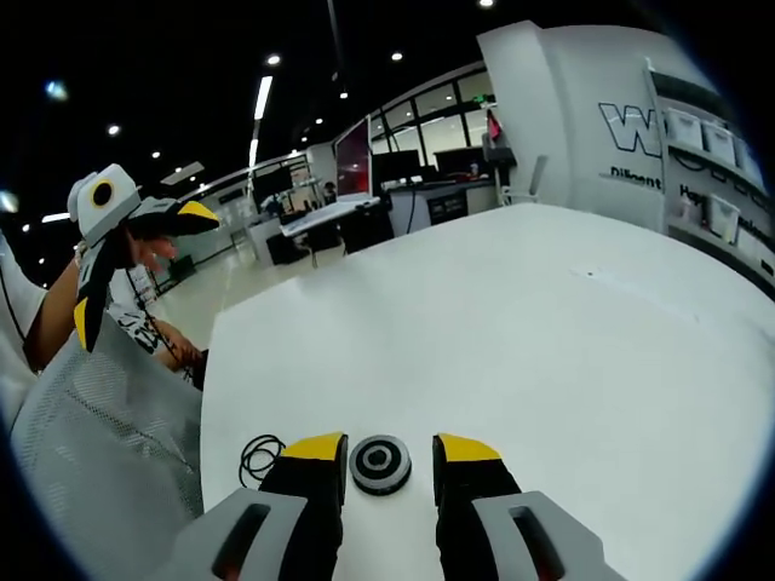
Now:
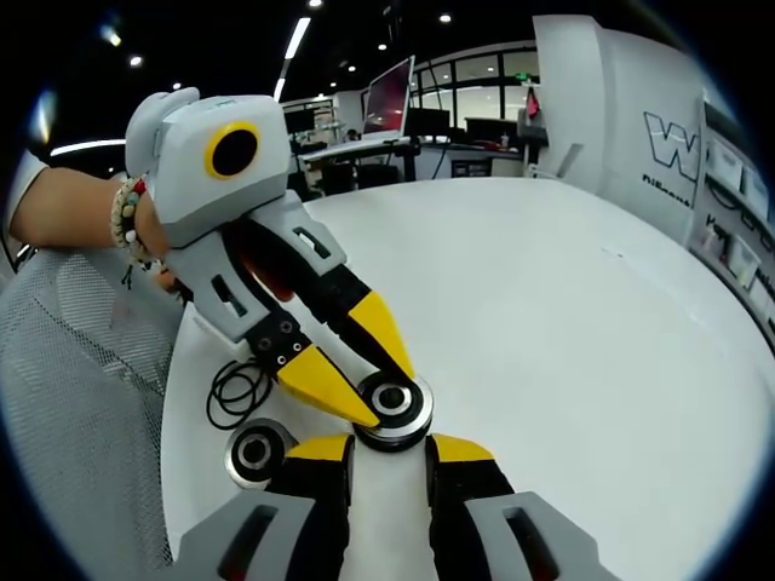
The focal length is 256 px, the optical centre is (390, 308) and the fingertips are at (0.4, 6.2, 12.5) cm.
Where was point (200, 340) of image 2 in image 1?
[222, 420]
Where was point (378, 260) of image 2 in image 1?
[368, 329]
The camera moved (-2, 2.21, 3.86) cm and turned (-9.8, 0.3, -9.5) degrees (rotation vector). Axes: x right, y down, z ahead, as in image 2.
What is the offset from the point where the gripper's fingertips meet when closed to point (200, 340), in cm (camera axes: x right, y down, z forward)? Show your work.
Match in image 1: (222, 420)
Lens distortion: too large to triangulate
Depth by eye ≈ 18.7 cm
Right of the camera ≈ -17.5 cm
Down from the camera ≈ 3.0 cm
Offset = (right, down, depth) - fingertips = (-17.5, 3.0, 18.7) - (0.4, 6.2, 12.5) = (-17.9, -3.2, 6.2) cm
Is that point where the fingertips would close? no
